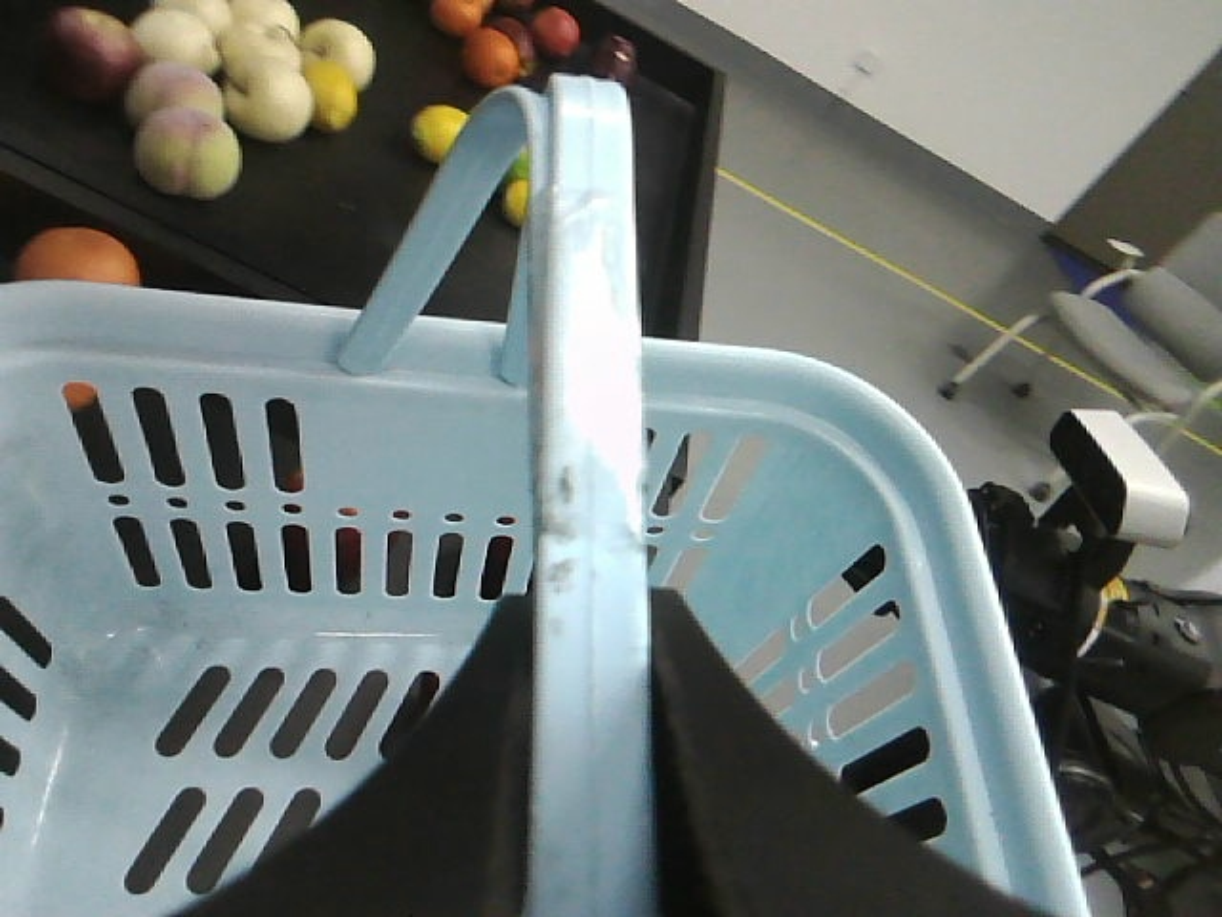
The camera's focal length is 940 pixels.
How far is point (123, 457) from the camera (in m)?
0.275
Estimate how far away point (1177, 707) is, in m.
0.429
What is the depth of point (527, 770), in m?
0.089
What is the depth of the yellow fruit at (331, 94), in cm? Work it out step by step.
Actual span: about 7.5 cm
Opposite edges: (325, 59), (338, 131)
Span in the image = sqrt((338 - 325)^2 + (131 - 59)^2) = 73 px
Depth = focal length * actual span / span in the image = 940 * 7.5 / 73 = 96.6 cm
